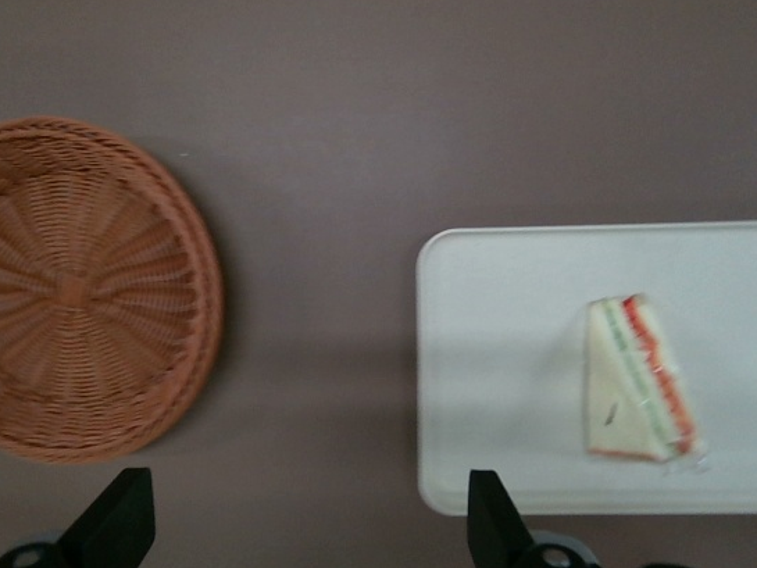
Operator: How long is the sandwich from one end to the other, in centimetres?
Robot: approximately 14.4 centimetres
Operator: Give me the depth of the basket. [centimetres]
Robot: approximately 49.0 centimetres
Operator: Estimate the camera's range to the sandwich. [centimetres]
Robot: approximately 46.8 centimetres
